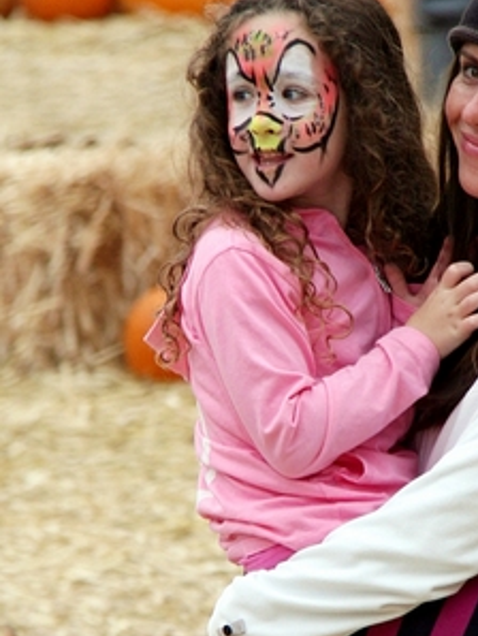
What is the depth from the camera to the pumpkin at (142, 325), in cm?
1171.1
